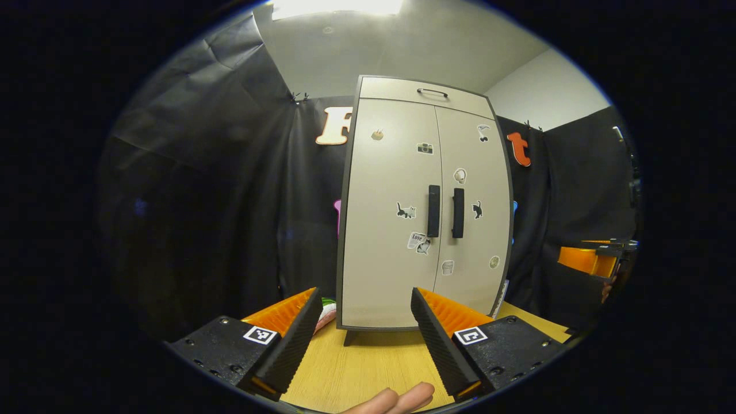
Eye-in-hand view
Estimate the true distance between the point at <491, 269> and the point at <470, 298>. Use cm.
Around 12.1 cm
In three-dimensional space, how far apart are the point at <299, 123> and the point at <517, 181> (cm)?
Around 127.6 cm
distance from the point at <303, 317> to the point at <516, 169> (cm)?
Around 110.9 cm
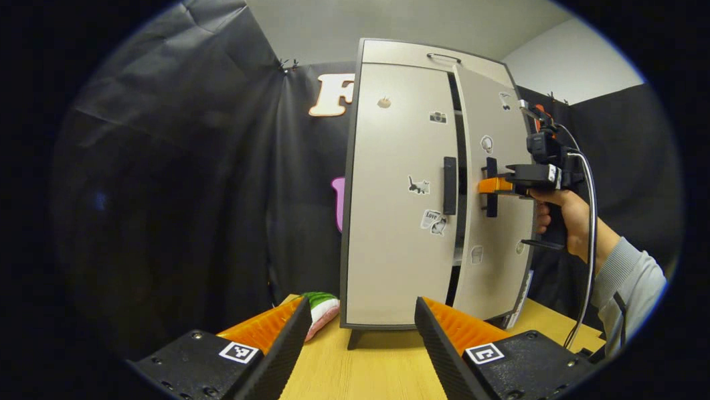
Estimate the true distance between the point at <522, 204> and the point at <199, 266>. Use cm.
Around 88.8 cm
In three-dimensional space, how far apart are the point at <325, 344> and the point at <234, 132> (cm)?
Around 83.5 cm
distance from the point at <306, 272> to the point at <251, 282> (cm)?
Around 26.8 cm
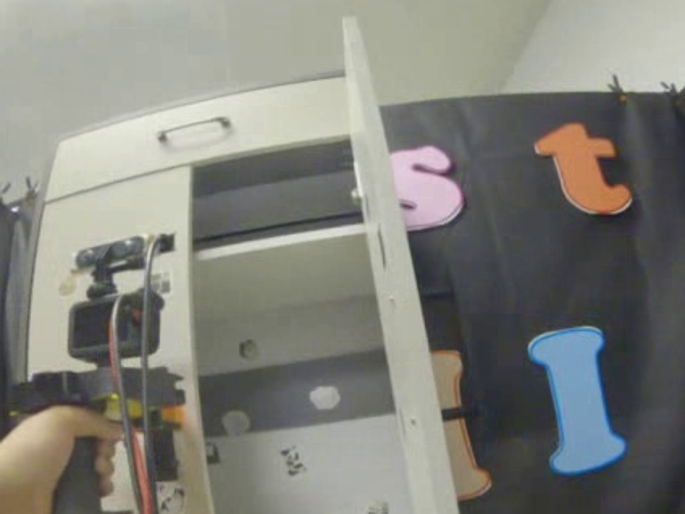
Estimate the true distance between the point at <262, 463> and the point at <584, 455>. Use cm.
Around 58.4 cm
In three-dimensional space, how far apart are the point at <609, 374> and the point at <593, 440> (cm)?
Around 14.8 cm
distance from the point at <215, 265> to the point at <247, 270> (cm)?
Around 5.4 cm
